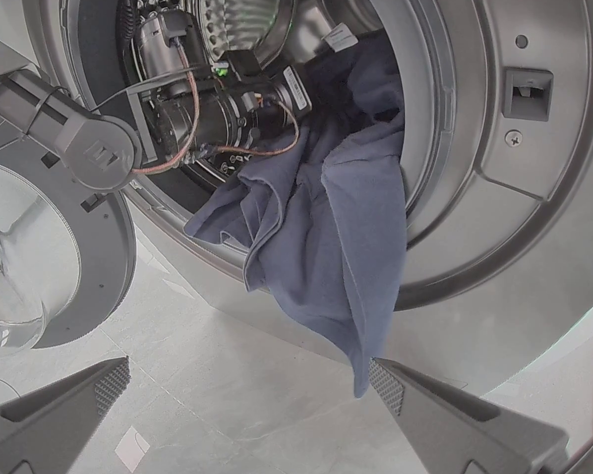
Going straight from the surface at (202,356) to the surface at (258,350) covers 143 millimetres.
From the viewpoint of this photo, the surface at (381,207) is 148 millimetres away.
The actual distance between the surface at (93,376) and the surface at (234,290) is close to 357 millimetres.
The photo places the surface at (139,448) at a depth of 397 millimetres.
